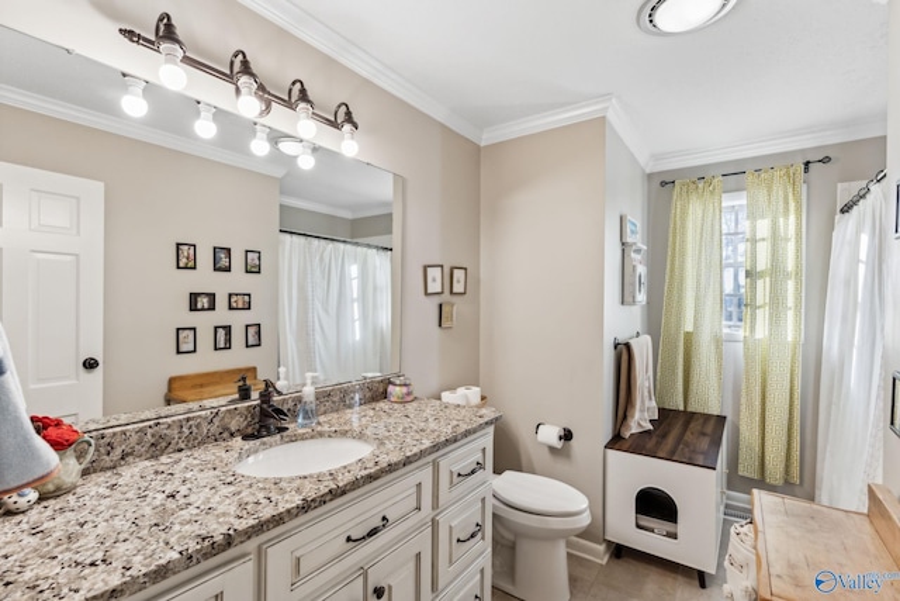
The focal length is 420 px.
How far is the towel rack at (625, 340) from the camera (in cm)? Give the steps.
Edges: (612, 346), (640, 331)
Actual span ~ 18.7 cm
Span in the image = sqrt((640 - 612)**2 + (346 - 331)**2) = 32 px
Distance from the camera = focal length * actual span / span in the image = 420 * 18.7 / 32 = 245.4 cm
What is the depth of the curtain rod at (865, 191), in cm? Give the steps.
Edges: (840, 214), (885, 170)
Actual span ~ 32.5 cm
Span in the image = sqrt((885 - 840)**2 + (214 - 170)**2) = 63 px
Distance from the camera = focal length * actual span / span in the image = 420 * 32.5 / 63 = 216.7 cm
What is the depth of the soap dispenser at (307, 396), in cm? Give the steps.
Edges: (307, 372), (306, 427)
Actual span ~ 20.5 cm
Span in the image = sqrt((307 - 306)**2 + (427 - 372)**2) = 55 px
Distance from the camera = focal length * actual span / span in the image = 420 * 20.5 / 55 = 156.5 cm
